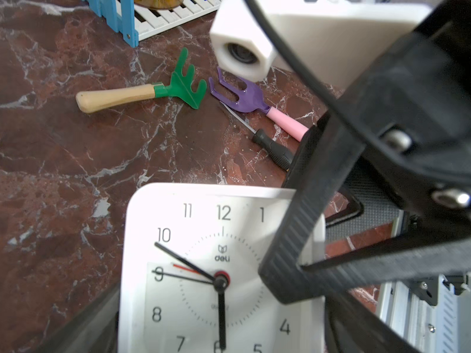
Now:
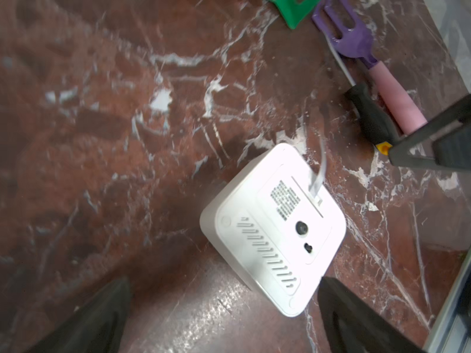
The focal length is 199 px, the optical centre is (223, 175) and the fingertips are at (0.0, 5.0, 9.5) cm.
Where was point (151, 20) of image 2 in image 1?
[81, 151]
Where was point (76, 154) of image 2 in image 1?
[40, 278]
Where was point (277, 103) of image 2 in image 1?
[197, 171]
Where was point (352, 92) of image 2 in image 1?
[256, 138]
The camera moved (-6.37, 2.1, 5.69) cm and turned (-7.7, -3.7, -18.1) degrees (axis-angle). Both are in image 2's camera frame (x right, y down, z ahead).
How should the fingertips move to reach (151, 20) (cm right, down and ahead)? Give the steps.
Same point in image 1: (81, 151)
Lens distortion: small, but non-square pixels can throw off triangulation
Depth by eye ≈ 16.8 cm
Right of the camera ≈ -6.1 cm
Down from the camera ≈ -12.3 cm
From the fingertips = (right, down, depth) - fingertips = (-6.1, -12.3, 16.8) - (0.0, 5.0, 9.5) = (-6.1, -17.3, 7.3) cm
If I closed now, would that point be between the fingertips? no
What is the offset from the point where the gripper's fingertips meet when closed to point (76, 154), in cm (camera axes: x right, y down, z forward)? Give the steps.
Same point in image 1: (40, 278)
Lens distortion: small, but non-square pixels can throw off triangulation
Depth by eye ≈ 13.1 cm
Right of the camera = (x - centre x) * depth / focal length = (76 - 223) * 13.1 / 199 = -9.7 cm
Down from the camera = (y - centre y) * depth / focal length = (154 - 175) * 13.1 / 199 = -1.4 cm
From the fingertips = (right, down, depth) - fingertips = (-9.7, -1.4, 13.1) - (0.0, 5.0, 9.5) = (-9.7, -6.4, 3.6) cm
If I closed now, would that point be between the fingertips? no
